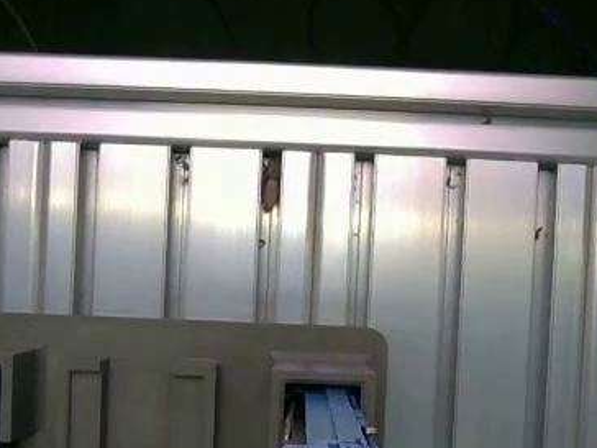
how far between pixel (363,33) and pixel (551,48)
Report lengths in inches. 13 in
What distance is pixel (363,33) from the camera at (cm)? 116 cm
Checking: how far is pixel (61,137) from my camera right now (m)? 0.29 m
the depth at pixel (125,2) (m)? 1.17 m
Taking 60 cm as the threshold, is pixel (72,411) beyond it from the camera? no
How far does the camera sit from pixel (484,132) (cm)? 29 cm
